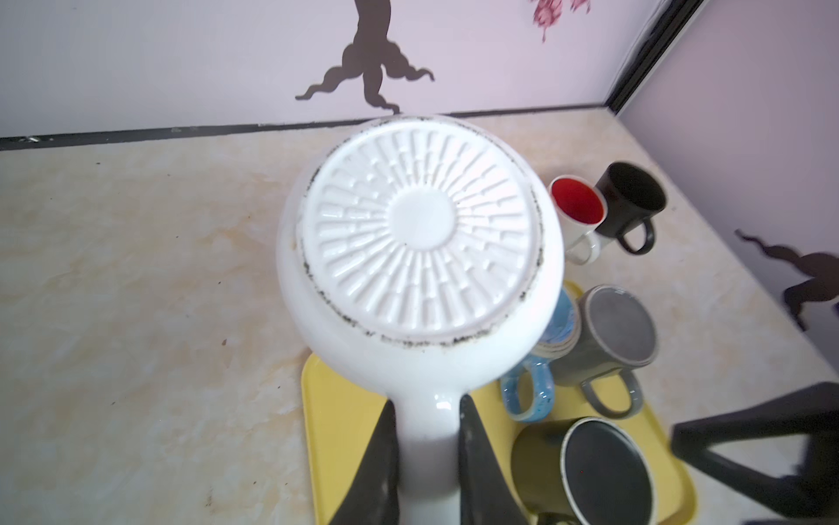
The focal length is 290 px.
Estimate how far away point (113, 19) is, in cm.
36.3
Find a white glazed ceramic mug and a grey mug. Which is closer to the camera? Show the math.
White glazed ceramic mug: pixel (578, 199), depth ≈ 43.8 cm
Grey mug: pixel (616, 347), depth ≈ 26.8 cm
Comparison: 26.8 < 43.8
Closer: grey mug
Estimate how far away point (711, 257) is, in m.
0.51
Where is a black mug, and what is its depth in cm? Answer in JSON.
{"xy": [636, 199], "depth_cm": 42.3}
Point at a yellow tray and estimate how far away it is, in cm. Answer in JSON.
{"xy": [342, 409], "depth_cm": 30.7}
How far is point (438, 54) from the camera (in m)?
0.53
